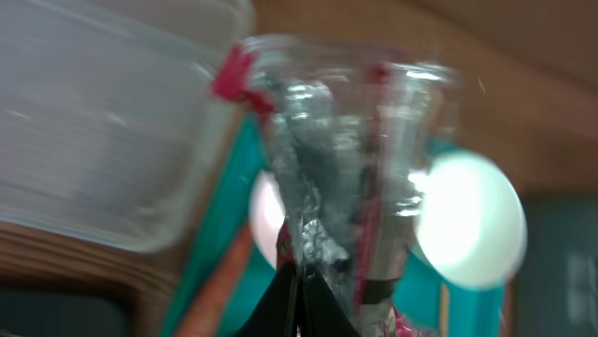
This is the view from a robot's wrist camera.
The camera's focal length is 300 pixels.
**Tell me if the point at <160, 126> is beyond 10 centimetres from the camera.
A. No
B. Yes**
B.

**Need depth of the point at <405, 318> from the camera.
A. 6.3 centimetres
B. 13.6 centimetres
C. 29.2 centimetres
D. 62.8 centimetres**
C.

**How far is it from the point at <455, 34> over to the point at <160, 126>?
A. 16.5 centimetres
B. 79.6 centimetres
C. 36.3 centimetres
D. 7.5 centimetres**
C.

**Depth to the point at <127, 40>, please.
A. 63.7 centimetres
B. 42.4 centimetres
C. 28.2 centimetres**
C.

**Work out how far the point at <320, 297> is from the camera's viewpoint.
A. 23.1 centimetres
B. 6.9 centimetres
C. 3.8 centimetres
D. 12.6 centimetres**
B.

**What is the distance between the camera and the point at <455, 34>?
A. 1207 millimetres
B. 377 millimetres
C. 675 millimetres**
B.

